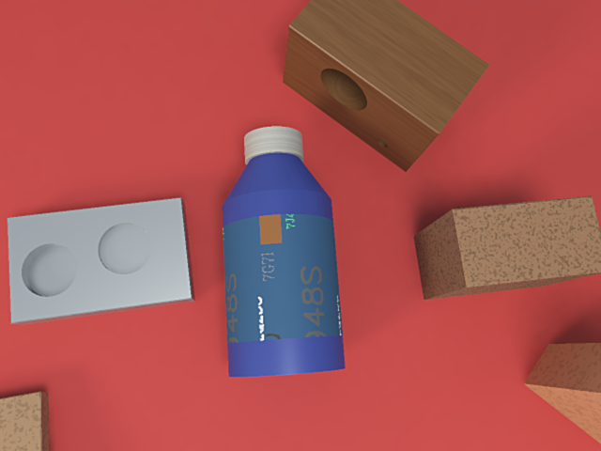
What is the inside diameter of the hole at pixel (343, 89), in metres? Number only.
0.03

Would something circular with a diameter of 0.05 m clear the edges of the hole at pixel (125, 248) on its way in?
Nope

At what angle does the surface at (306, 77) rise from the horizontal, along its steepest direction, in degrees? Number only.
90

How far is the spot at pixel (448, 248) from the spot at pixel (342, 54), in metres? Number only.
0.11

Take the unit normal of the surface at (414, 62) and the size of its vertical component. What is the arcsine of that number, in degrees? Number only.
90

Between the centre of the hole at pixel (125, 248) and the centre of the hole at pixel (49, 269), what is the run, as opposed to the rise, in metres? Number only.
0.04

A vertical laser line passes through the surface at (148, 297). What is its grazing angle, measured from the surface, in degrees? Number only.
90

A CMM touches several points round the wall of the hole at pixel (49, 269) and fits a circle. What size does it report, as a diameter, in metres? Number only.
0.03

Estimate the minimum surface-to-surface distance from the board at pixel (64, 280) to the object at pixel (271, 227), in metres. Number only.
0.02

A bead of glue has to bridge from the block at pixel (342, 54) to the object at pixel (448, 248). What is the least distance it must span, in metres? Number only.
0.04

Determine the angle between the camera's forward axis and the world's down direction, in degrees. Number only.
14

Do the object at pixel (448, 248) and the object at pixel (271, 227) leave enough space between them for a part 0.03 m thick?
Yep

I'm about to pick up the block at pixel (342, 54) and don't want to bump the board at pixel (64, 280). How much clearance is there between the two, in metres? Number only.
0.09

